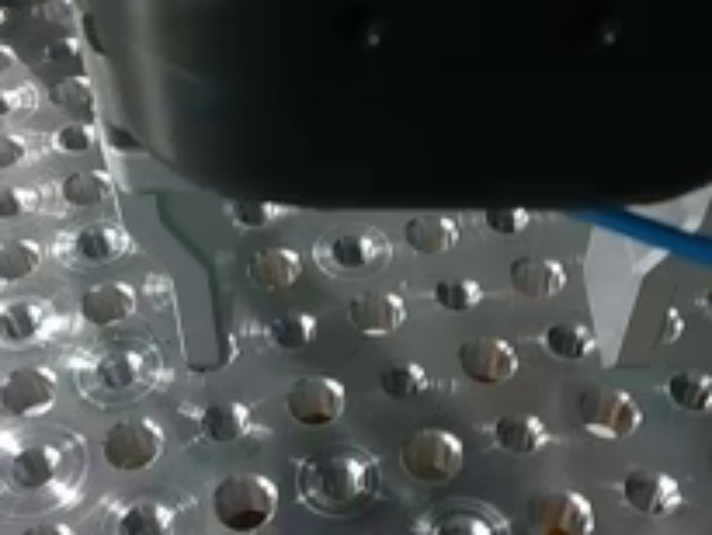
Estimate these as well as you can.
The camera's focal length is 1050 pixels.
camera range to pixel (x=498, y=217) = 18.9 centimetres
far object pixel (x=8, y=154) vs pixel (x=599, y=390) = pixel (x=8, y=154)
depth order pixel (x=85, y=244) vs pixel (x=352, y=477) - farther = pixel (x=85, y=244)
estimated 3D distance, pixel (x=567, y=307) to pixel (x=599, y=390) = 1.7 centimetres
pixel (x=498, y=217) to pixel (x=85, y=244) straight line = 7.4 centimetres
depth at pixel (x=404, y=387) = 16.6 centimetres
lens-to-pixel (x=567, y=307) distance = 17.5 centimetres
